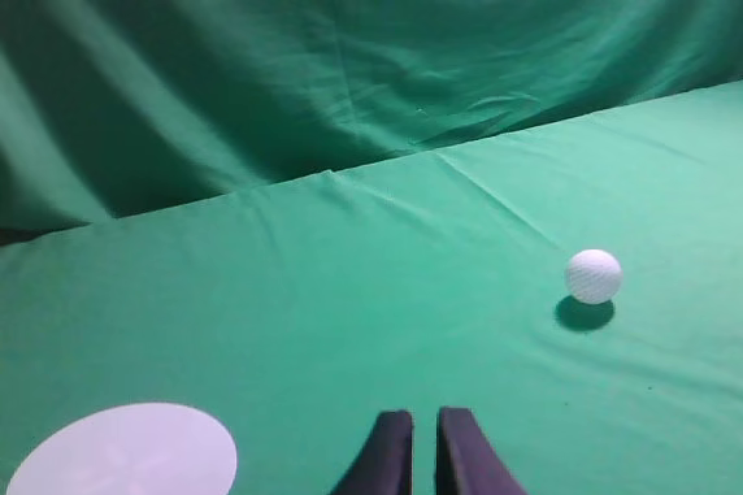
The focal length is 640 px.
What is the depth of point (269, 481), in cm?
35.4
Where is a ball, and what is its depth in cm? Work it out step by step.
Location: (592, 272)
Edges: (565, 276), (621, 276)
Apparent size = 621 − 565 = 56 px
Actual size ≈ 3.8 cm
Distance from the camera = focal length × actual size / apparent size = 640 × 3.8 / 56 = 43.4 cm
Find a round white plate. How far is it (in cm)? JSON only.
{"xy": [125, 481], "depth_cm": 35.4}
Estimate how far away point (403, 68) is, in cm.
75.8
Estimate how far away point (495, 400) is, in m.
0.394
